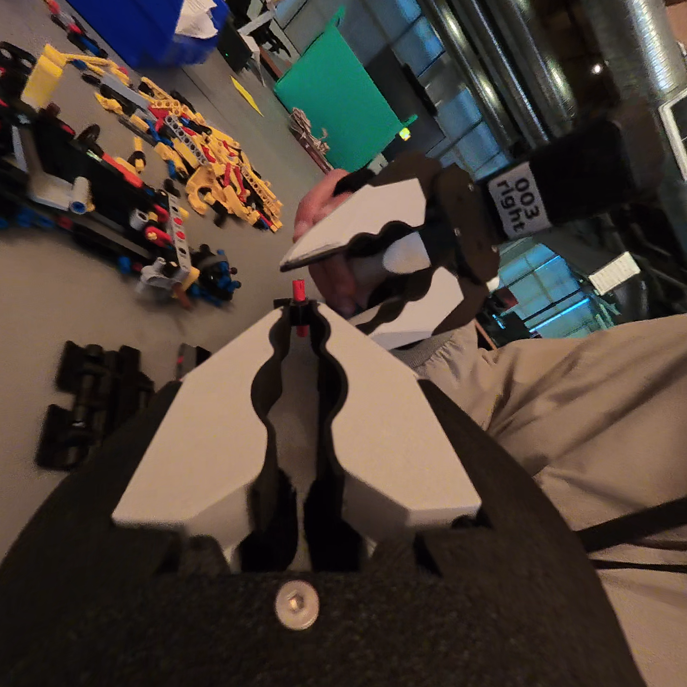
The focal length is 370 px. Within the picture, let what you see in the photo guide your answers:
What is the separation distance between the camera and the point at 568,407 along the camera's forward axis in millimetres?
378

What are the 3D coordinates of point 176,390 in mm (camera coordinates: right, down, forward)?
(-42, 12, 88)

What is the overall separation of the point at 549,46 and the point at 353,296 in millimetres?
5739

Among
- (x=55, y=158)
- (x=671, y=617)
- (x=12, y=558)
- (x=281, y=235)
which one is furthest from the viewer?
(x=281, y=235)

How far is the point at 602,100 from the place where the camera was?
14.359 ft

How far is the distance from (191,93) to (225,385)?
56.4 centimetres

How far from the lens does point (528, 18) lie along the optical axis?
4321mm

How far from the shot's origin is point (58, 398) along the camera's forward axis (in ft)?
0.453

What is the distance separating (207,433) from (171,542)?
0.076ft

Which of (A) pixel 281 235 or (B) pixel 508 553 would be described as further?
(A) pixel 281 235

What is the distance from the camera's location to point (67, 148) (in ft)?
0.561

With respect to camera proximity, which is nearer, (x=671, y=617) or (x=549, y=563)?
(x=549, y=563)

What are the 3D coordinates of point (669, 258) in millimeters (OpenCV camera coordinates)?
(3675, -965, 4752)

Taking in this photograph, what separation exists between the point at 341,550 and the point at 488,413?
0.258m

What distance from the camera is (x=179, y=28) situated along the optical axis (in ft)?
1.413

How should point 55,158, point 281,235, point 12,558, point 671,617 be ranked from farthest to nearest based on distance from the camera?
point 281,235 > point 671,617 > point 55,158 > point 12,558

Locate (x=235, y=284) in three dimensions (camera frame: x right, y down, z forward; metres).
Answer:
(-0.080, -0.042, 0.261)

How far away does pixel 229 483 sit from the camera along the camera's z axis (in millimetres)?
67

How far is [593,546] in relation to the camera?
0.905ft

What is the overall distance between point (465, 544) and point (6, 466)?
0.462 feet

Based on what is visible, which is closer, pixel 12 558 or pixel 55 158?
pixel 12 558

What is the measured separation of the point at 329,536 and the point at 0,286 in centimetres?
20.1

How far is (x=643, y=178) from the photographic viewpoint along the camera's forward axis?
0.605 ft
